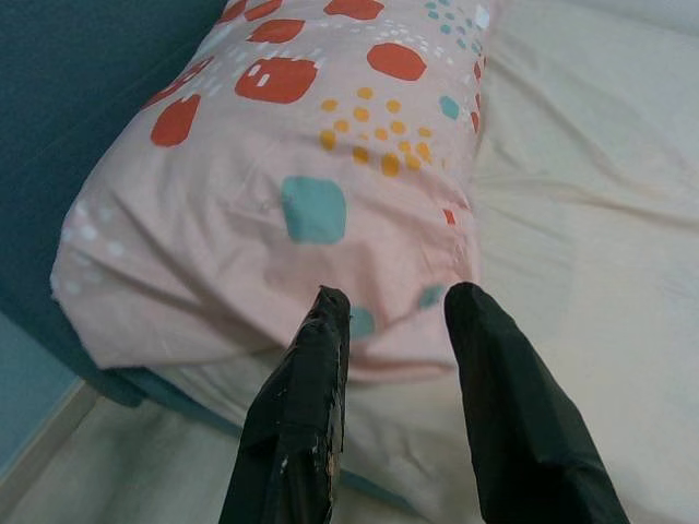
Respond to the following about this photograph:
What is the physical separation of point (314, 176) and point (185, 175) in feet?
0.35

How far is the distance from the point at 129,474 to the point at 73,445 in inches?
4.41

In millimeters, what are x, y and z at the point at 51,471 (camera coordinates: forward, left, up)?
(770, 504, -344)

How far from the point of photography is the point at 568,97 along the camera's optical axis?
659 millimetres

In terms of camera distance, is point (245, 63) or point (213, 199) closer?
point (213, 199)

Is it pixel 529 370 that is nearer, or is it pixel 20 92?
pixel 529 370

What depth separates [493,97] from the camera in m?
0.65

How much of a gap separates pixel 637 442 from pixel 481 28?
484mm

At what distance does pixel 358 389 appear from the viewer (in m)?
0.40

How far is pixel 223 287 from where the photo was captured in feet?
1.12

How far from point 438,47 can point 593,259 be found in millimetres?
280

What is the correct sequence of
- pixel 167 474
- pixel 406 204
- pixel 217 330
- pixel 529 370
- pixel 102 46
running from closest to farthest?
pixel 529 370, pixel 406 204, pixel 217 330, pixel 102 46, pixel 167 474

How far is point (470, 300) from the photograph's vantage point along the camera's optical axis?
93mm

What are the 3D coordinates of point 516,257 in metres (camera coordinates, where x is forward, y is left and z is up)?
(0.489, -0.176, 0.010)

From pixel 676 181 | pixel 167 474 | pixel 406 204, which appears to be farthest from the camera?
pixel 167 474

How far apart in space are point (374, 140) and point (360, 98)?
4.9cm

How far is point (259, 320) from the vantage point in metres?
0.34

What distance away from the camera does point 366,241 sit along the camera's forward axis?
12.99 inches

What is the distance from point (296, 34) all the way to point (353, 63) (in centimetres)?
8.2

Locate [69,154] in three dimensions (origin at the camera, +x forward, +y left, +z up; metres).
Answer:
(0.480, 0.299, 0.119)

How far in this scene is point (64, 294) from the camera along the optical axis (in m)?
0.41

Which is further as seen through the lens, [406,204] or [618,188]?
[618,188]

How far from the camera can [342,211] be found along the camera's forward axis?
0.33 metres
